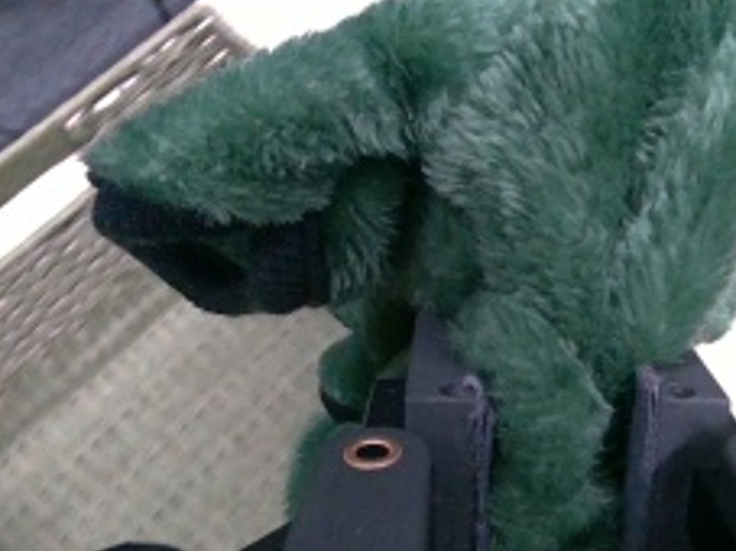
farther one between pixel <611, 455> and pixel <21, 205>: Pixel <21, 205>
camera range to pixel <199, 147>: 3.6 inches
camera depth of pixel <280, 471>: 14.0 inches
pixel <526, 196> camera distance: 3.2 inches
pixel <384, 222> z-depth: 3.9 inches
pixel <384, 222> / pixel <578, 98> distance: 1.3 inches
